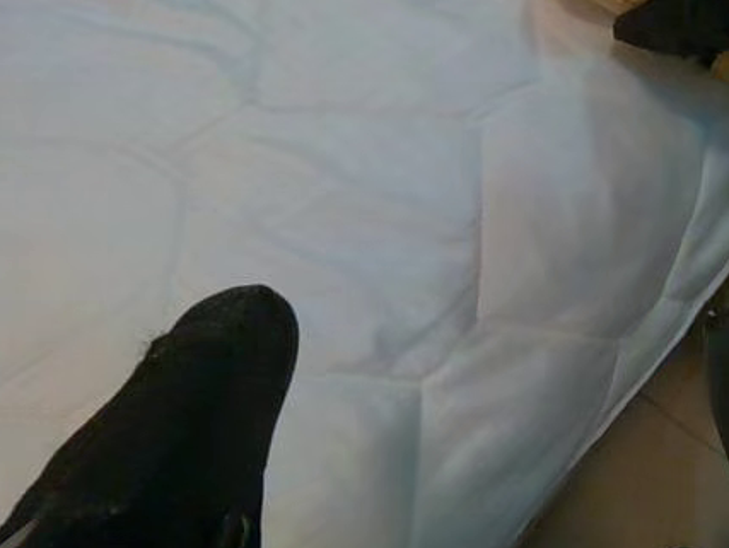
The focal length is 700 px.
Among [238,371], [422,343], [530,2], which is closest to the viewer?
[238,371]

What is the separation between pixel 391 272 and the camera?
10.56 inches

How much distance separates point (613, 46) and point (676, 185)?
0.071 meters

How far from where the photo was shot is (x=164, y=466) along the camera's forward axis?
0.216ft

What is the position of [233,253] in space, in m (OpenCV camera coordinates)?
(-0.049, -0.007, 0.266)

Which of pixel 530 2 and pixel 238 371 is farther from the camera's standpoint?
pixel 530 2

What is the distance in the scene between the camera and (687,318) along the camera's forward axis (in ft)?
1.183

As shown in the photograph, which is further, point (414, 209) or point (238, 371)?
point (414, 209)

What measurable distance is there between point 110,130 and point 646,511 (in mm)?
770

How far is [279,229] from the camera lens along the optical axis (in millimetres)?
270

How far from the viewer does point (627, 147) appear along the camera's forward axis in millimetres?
299

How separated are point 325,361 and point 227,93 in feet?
0.405

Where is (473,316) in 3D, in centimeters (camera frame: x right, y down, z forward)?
(4.3, 1.7, 27.2)

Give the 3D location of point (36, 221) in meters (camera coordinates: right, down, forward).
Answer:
(-0.122, -0.020, 0.275)

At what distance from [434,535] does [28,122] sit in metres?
0.232

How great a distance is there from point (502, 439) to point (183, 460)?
0.745 ft

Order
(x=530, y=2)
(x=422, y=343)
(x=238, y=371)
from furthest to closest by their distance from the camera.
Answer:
(x=530, y=2), (x=422, y=343), (x=238, y=371)

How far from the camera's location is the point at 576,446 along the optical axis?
320 mm

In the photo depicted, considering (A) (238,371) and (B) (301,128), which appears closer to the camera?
(A) (238,371)

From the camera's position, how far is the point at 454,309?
27.0 centimetres

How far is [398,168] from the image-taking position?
0.282 metres

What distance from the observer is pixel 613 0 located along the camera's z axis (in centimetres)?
29.2

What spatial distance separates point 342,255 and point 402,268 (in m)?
0.023
